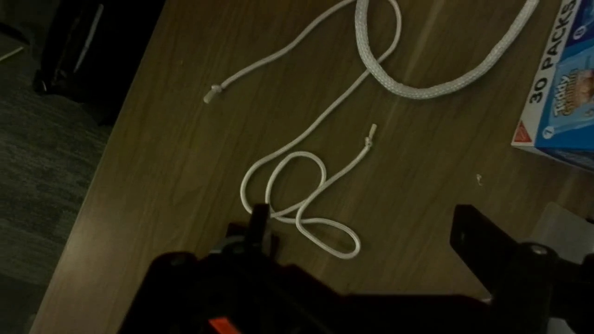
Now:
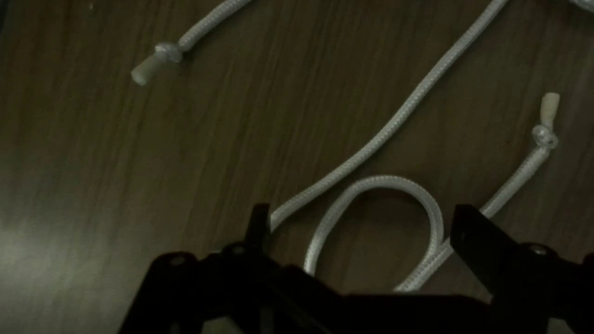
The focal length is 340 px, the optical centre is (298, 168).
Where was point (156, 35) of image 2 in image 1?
[210, 78]
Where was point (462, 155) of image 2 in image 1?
[337, 145]
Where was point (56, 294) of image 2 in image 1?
[153, 190]
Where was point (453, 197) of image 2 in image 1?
[331, 163]
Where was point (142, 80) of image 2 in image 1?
[207, 101]
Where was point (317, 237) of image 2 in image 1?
[273, 175]
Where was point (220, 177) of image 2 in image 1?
[232, 145]
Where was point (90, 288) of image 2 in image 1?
[168, 189]
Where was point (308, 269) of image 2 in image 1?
[267, 188]
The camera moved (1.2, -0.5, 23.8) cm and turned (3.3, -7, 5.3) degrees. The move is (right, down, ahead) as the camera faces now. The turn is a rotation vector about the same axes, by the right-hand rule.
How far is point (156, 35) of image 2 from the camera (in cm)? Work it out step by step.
Same point in image 1: (210, 78)
Lens distortion: small
Corrected for the turn = (210, 78) rotated by (-3.3, 7, -5.3) degrees = (247, 107)
Shift in x = 247 − 156 = 91 px
Pixels from centre = 247 − 298 = -51 px
Depth = (focal length × move right − pixels from centre × move ahead) / shift = (340 × 1.2 − (-51) × 23.8) / 91 = (408 − (-1213.8)) / 91 = 1621.8 / 91 = 17.8 cm
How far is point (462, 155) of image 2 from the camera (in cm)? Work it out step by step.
Same point in image 1: (337, 145)
Lens distortion: small
Corrected for the turn = (337, 145) rotated by (-3.3, 7, -5.3) degrees = (378, 159)
Shift in x = 378 − 462 = -84 px
Pixels from centre = 378 − 298 = 80 px
Depth = (focal length × move right − pixels from centre × move ahead) / shift = (340 × 1.2 − 80 × 23.8) / (-84) = (408 − 1904) / (-84) = -1496 / (-84) = 17.8 cm
